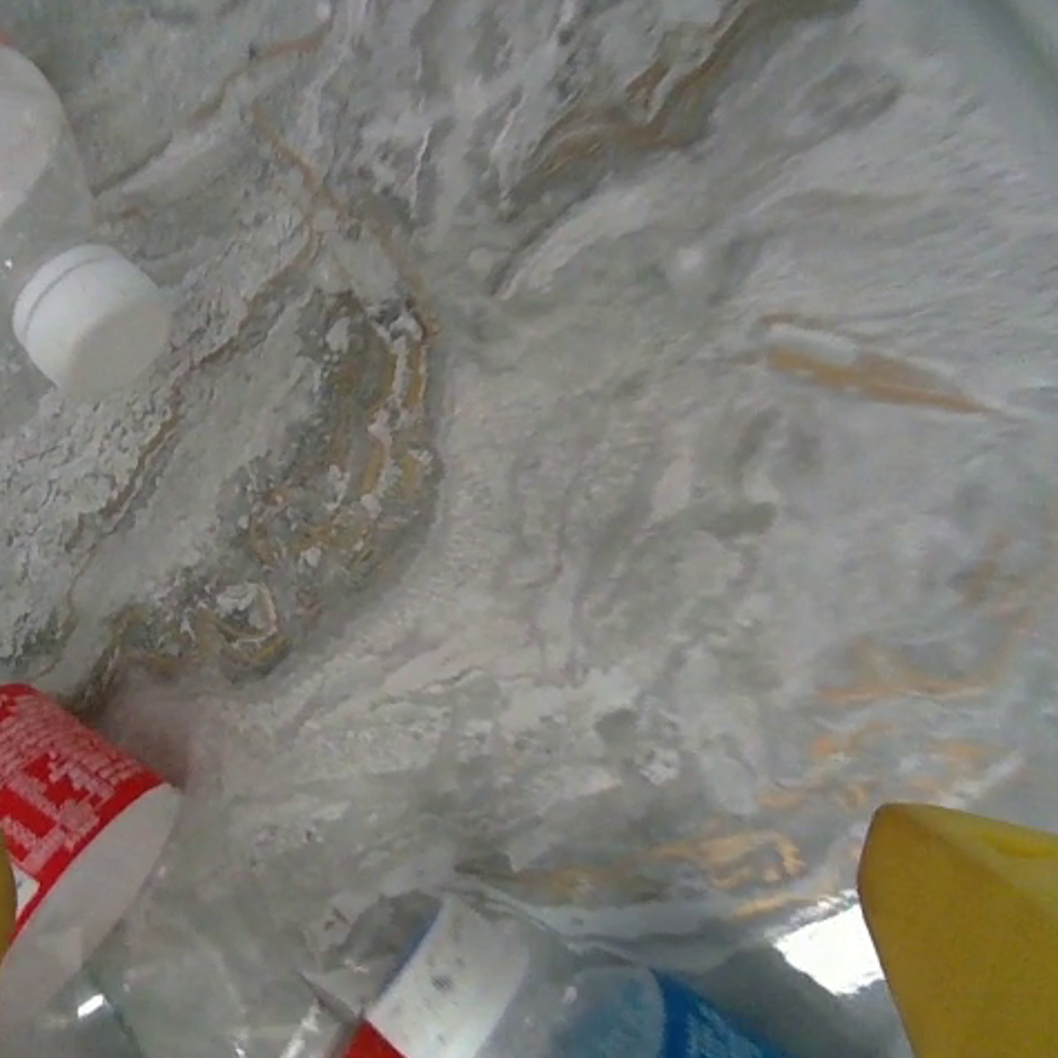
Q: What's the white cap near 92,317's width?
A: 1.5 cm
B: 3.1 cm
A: B: 3.1 cm
